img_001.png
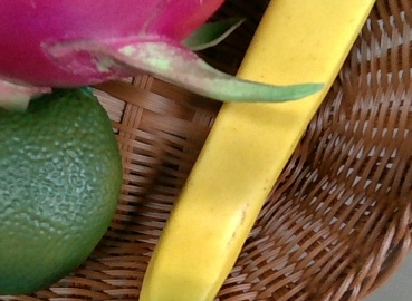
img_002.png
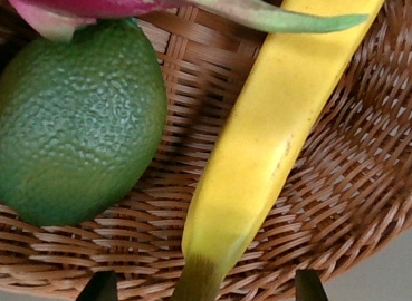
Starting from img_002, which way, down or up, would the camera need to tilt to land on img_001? up
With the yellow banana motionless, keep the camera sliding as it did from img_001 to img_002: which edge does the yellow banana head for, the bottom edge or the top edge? the top edge
